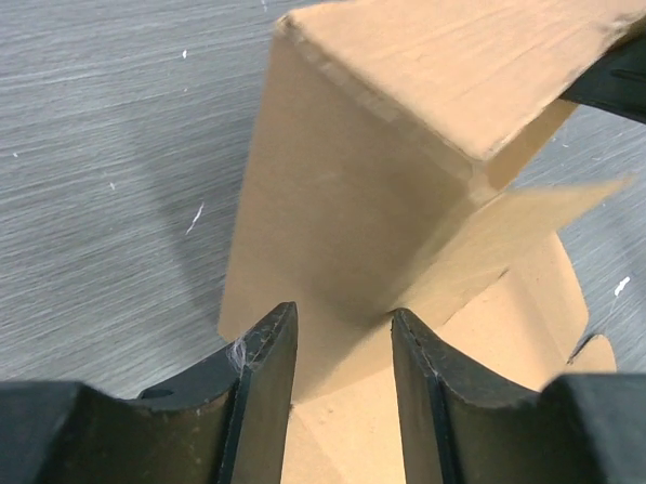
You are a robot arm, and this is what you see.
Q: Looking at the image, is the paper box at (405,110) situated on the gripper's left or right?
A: right
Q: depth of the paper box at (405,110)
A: 10.0 centimetres
